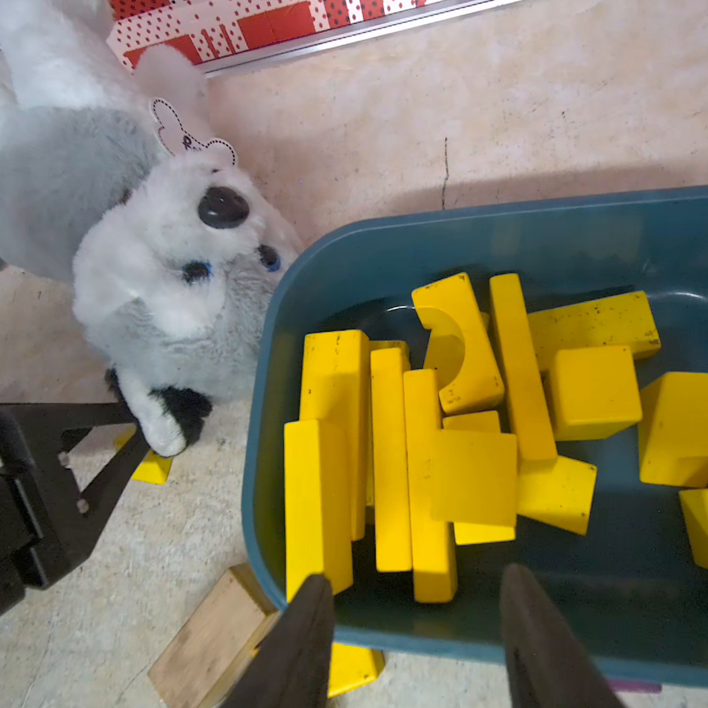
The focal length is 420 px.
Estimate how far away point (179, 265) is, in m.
0.190
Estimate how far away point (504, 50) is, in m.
0.296
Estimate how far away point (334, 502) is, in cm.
16.9
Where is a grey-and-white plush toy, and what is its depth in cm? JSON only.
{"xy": [49, 135], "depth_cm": 20.2}
